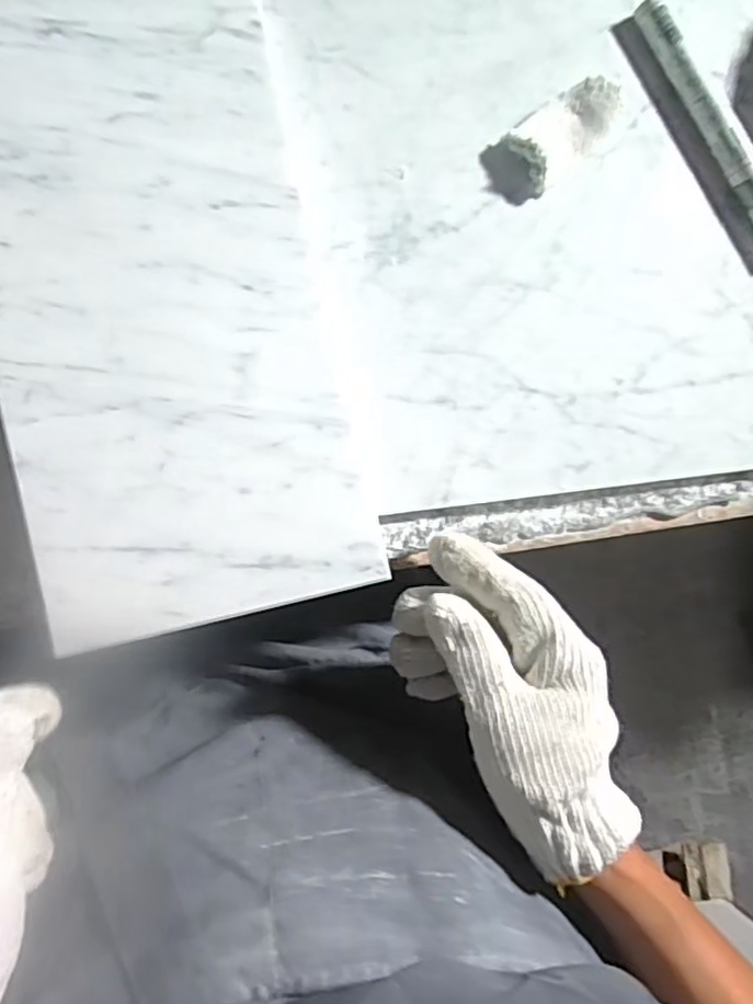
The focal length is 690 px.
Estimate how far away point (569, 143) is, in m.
0.333
